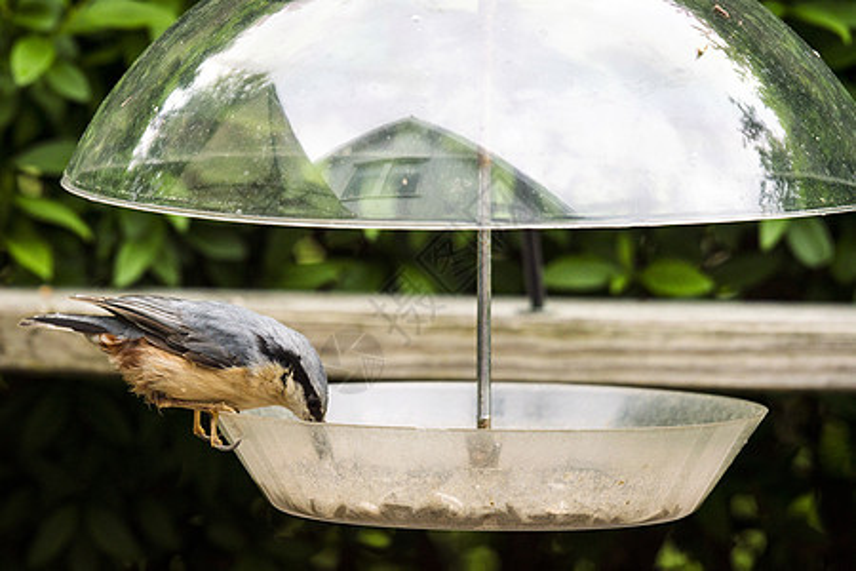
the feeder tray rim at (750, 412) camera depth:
89.3 centimetres
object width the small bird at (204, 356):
5.5 centimetres
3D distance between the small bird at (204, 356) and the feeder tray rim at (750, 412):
23.4 centimetres
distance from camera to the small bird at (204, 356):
86.1 centimetres
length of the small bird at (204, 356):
13.0 centimetres
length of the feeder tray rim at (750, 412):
23.0 centimetres
